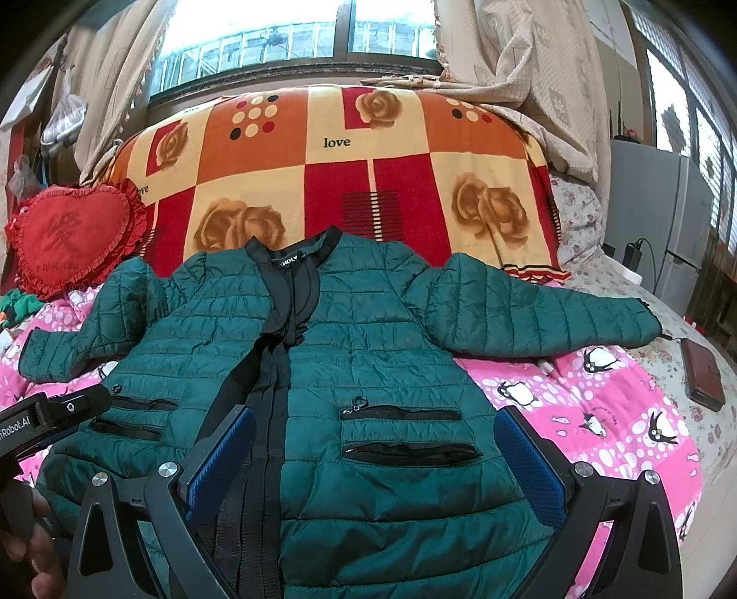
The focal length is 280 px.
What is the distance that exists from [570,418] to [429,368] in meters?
0.20

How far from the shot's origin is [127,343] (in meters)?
0.31

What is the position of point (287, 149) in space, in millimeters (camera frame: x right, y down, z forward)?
(-179, -379, 512)

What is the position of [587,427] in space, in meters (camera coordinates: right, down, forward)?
(0.273, 0.129, 0.262)

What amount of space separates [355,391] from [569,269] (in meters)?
0.62

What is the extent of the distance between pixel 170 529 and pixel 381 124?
69.2 cm

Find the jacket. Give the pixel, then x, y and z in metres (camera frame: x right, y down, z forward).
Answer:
(368,332), at (-0.002, 0.011, 0.396)

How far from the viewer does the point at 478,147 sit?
533 mm

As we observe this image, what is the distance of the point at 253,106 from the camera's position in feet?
1.62

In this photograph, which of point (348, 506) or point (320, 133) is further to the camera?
point (320, 133)

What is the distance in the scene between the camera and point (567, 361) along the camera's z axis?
14.25 inches

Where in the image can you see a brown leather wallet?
(702, 373)

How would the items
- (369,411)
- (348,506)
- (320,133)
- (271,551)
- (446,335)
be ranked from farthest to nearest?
(320,133) → (446,335) → (369,411) → (348,506) → (271,551)

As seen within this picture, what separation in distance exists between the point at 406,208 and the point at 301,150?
0.26m

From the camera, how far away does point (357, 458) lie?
203 millimetres

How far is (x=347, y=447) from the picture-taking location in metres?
0.21

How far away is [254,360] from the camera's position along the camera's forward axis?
0.31m

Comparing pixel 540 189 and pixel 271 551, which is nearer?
pixel 271 551

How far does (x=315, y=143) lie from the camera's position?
0.52 m
